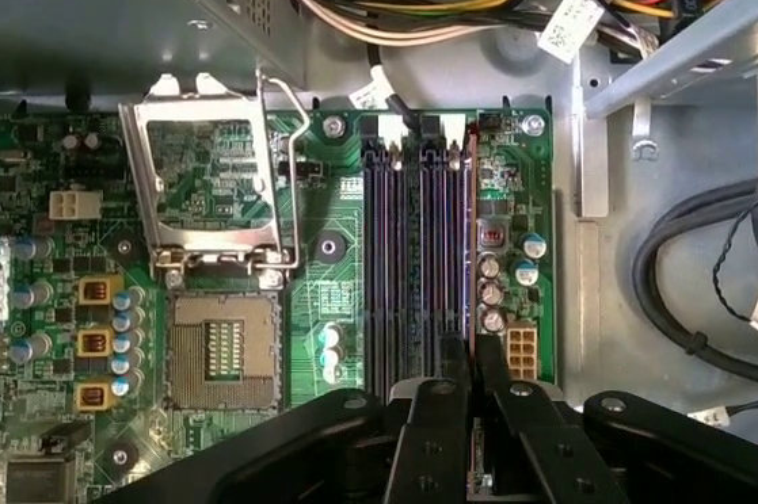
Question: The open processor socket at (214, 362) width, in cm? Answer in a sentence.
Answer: The real-world width of the open processor socket at (214, 362) is close to 4.0 cm.

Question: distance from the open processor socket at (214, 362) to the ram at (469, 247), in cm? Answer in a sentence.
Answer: The straight-line distance between the open processor socket at (214, 362) and the ram at (469, 247) is 10.0 cm.

